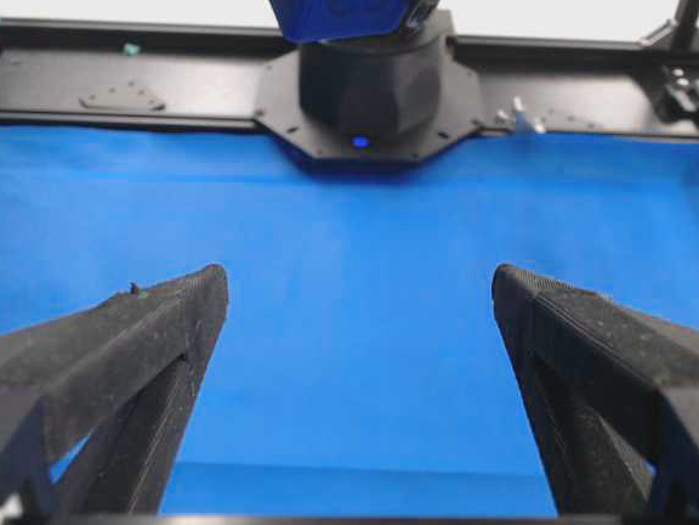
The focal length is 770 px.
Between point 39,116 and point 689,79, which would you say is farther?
point 689,79

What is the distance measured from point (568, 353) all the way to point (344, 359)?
0.383m

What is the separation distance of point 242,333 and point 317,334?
5.0 cm

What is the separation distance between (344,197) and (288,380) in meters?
0.181

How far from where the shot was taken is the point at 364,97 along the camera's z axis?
61.4 centimetres

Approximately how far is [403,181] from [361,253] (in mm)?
90

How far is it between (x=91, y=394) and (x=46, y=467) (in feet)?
0.043

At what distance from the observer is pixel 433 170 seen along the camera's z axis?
634mm

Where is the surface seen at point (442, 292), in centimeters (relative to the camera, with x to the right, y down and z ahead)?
(6.5, 2.1, 54.4)

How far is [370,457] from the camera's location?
448 millimetres

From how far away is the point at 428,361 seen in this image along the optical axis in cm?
50.0

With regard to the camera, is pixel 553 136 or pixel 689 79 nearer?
pixel 553 136

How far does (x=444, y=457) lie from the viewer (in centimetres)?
45.0

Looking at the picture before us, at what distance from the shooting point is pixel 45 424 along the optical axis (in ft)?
0.300

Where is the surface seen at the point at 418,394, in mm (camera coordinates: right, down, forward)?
(43, 82, 481)

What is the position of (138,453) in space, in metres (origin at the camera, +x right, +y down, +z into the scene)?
(-0.035, 0.032, 0.130)

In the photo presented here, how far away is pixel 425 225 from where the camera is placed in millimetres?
592

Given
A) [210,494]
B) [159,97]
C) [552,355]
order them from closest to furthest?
[552,355], [210,494], [159,97]

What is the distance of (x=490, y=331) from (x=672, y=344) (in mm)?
418

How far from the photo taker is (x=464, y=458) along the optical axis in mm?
450

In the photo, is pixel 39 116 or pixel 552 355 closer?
pixel 552 355

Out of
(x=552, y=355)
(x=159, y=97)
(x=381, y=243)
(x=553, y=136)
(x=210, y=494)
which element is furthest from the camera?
(x=159, y=97)

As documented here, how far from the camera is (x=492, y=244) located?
0.580m
